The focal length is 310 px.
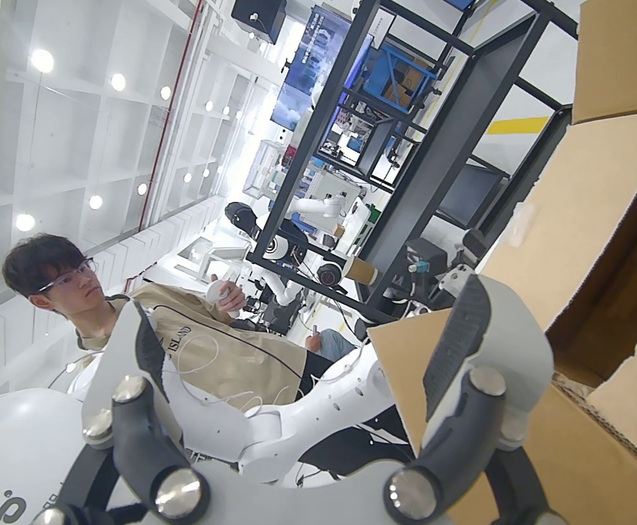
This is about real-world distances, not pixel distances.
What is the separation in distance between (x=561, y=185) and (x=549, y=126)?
96.8 cm

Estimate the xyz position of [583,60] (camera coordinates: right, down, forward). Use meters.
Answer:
(0.272, -0.206, 0.312)

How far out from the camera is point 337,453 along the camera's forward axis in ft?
3.12

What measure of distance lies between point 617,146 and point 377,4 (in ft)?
2.04

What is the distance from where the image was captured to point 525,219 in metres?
0.34

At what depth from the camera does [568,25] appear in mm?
519

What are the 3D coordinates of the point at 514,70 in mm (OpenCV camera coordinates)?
(419, -407, 671)

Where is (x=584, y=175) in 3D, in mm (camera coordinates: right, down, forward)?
(249, -79, 292)

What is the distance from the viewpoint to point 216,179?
18.893 feet

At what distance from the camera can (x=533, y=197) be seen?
347 mm

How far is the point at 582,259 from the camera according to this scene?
0.25 meters

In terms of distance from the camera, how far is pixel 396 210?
3.342 ft

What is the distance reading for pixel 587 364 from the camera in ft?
1.05

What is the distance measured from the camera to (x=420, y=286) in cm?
45.9

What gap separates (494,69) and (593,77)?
577 mm
